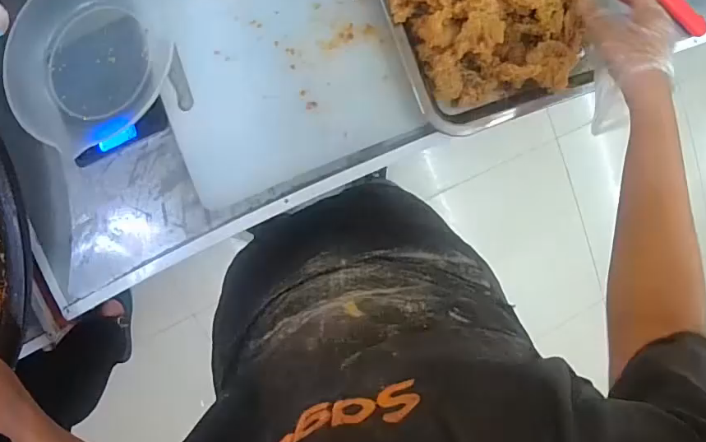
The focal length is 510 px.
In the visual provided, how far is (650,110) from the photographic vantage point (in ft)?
1.255

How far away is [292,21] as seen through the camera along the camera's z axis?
47.3 centimetres

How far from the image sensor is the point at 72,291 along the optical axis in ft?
1.598

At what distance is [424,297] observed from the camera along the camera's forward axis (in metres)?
0.382

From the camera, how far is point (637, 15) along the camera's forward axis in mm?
383

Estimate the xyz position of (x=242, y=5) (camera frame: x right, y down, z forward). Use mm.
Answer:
(-116, -212, 465)

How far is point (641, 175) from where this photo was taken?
1.265 ft

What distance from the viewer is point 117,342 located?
4.246ft

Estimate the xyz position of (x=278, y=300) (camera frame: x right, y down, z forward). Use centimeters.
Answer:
(-6.4, 6.7, 42.7)

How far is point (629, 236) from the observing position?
381 mm

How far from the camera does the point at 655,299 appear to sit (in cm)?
35.4
